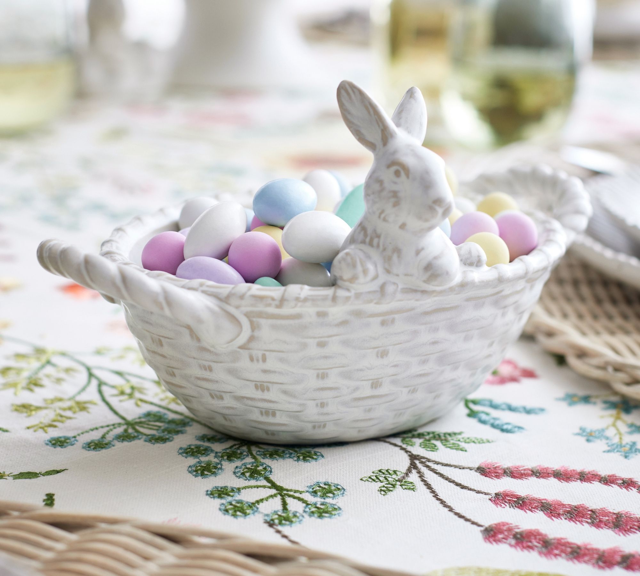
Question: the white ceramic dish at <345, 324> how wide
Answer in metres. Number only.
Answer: 0.146

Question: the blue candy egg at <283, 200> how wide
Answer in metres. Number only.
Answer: 0.020

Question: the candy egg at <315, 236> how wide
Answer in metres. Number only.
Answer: 0.022

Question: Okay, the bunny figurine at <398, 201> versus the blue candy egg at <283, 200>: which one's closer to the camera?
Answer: bunny figurine

